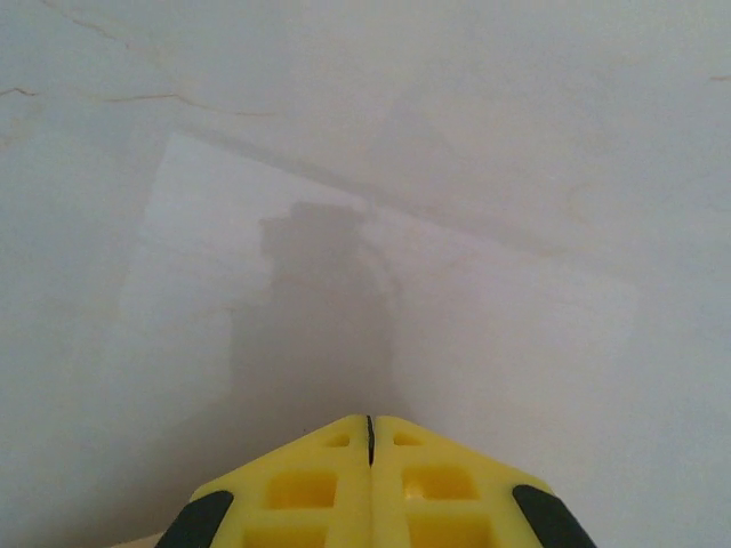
For this image, determine the depth of the surface at <674, 351>.
=> The camera is 16.2 cm from the surface at <674, 351>.
For this image, determine the depth of the surface at <112, 176>.
=> The camera is 13.3 cm from the surface at <112, 176>.
For this image, determine the depth of the surface at <626, 101>.
=> The camera is 15.1 cm from the surface at <626, 101>.
For this image, determine the depth of the surface at <201, 371>.
=> The camera is 14.2 cm from the surface at <201, 371>.
